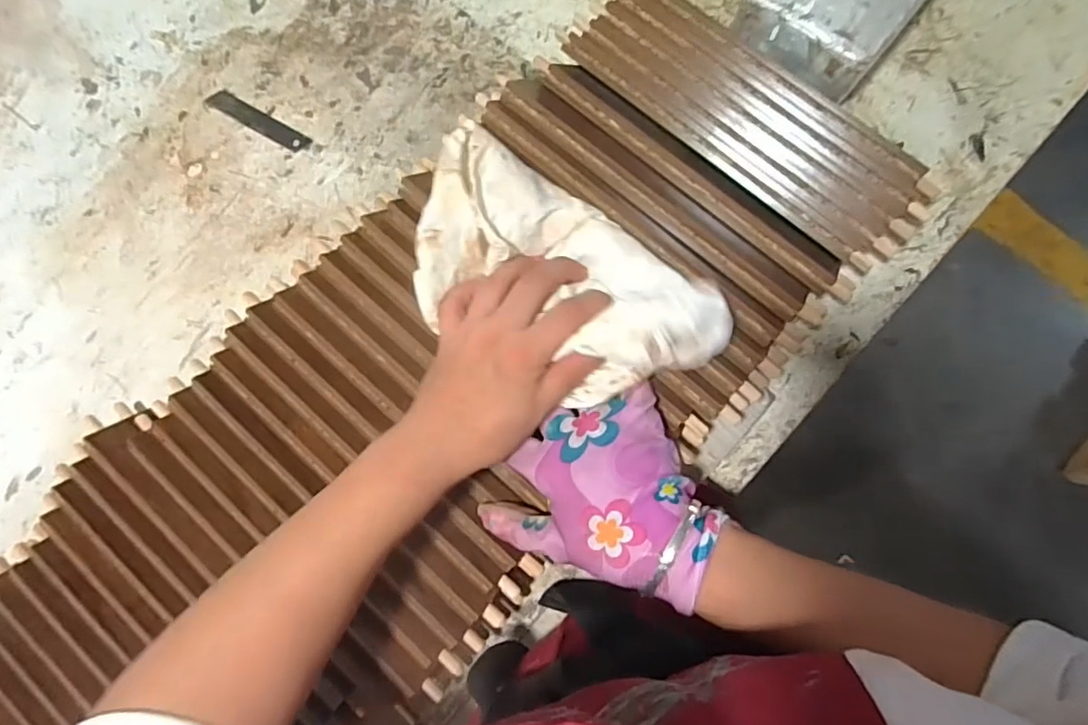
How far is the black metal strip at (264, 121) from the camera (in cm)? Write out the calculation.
Opposite edges: (210, 95), (308, 148)
Real size: about 9.2 cm
Apparent size = sqrt((308 - 210)^2 + (148 - 95)^2) = 111 px
Focal length: about 560 px
Distance from the camera = focal length * real size / apparent size = 560 * 9.2 / 111 = 46.4 cm
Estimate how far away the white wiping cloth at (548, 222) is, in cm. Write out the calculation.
Opposite edges: (441, 146), (729, 344)
Real size: about 21.6 cm
Apparent size = sqrt((729 - 441)^2 + (344 - 146)^2) = 349 px
Distance from the camera = focal length * real size / apparent size = 560 * 21.6 / 349 = 34.7 cm
